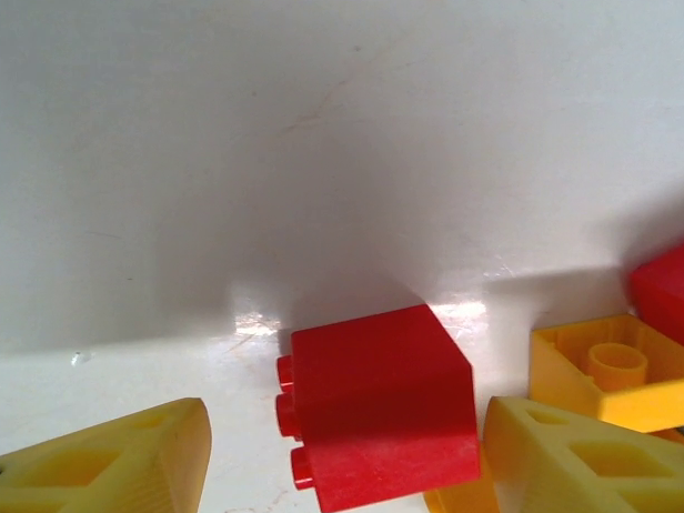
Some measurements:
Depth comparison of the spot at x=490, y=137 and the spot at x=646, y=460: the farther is the spot at x=490, y=137.
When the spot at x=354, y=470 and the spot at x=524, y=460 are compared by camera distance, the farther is the spot at x=354, y=470.
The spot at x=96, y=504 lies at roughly 6 centimeters from the camera.
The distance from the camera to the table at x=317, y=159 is 10 centimeters.
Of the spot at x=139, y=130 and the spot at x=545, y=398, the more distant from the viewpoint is the spot at x=545, y=398.
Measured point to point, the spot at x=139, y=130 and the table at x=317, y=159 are 4 centimeters apart.
